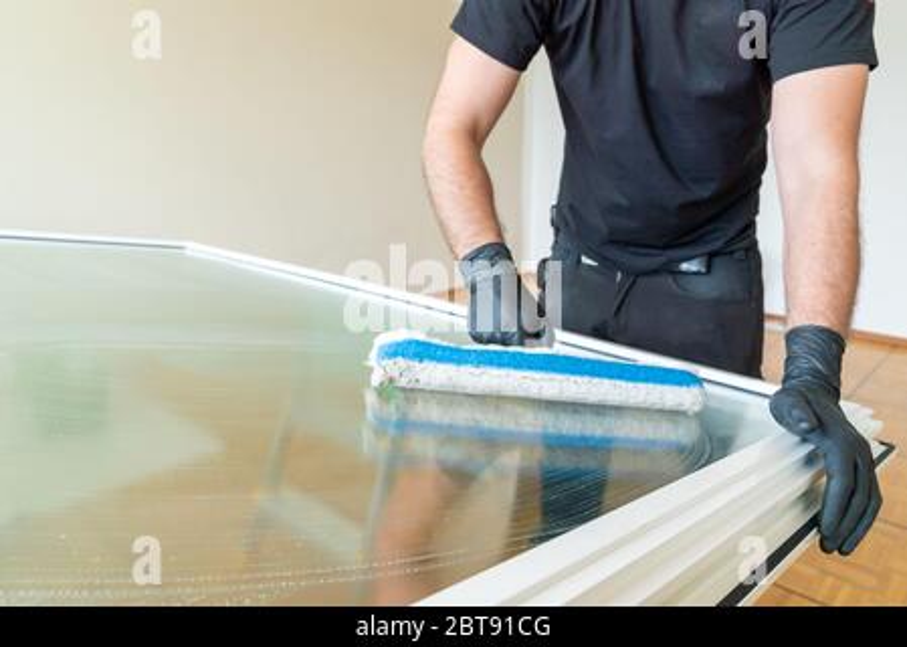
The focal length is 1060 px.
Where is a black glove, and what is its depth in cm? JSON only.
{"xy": [829, 435], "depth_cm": 104.3}
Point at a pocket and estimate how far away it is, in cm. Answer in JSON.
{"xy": [722, 280], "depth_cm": 170.8}
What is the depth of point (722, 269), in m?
1.709
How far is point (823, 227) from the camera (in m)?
1.326
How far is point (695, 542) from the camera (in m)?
0.887
